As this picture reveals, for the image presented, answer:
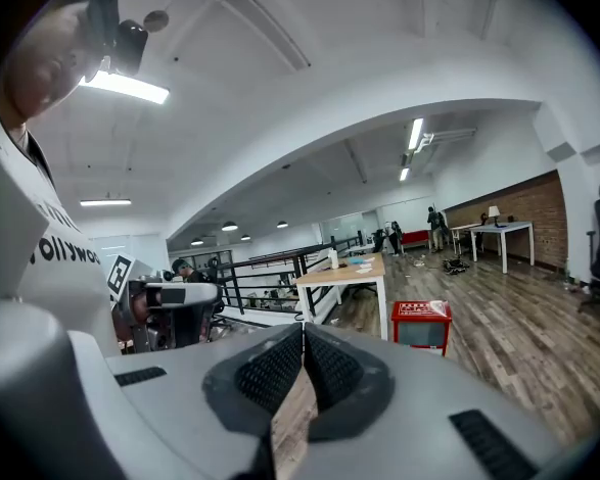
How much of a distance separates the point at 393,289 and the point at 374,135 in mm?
3642

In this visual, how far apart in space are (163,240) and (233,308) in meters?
3.429

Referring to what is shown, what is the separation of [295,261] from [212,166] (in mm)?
2389

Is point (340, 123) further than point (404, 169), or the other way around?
point (404, 169)

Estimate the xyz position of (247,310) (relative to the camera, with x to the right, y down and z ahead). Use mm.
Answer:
(-929, 1247, 2501)

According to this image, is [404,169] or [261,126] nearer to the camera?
[261,126]

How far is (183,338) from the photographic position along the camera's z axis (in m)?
0.177

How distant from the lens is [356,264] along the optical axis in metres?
1.559

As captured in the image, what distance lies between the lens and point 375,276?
3.507 ft

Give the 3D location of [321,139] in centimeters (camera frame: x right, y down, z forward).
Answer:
(22.4, -108.8, 150.3)

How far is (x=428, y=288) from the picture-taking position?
197.4cm

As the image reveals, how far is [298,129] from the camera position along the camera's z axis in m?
1.626

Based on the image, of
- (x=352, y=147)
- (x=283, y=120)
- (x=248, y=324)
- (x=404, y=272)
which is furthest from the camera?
(x=352, y=147)

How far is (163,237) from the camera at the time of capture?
3.890m

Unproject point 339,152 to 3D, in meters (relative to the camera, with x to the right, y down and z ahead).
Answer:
(1.084, -2.430, 3.905)

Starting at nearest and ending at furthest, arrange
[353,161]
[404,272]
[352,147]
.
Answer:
[404,272] < [352,147] < [353,161]

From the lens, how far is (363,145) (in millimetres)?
3690

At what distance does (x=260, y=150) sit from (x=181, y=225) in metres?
2.859

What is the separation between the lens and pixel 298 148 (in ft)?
5.327

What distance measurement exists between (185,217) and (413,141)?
544.5cm

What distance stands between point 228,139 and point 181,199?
2168 mm

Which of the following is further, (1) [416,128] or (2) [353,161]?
(2) [353,161]

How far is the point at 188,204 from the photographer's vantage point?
3.067 m
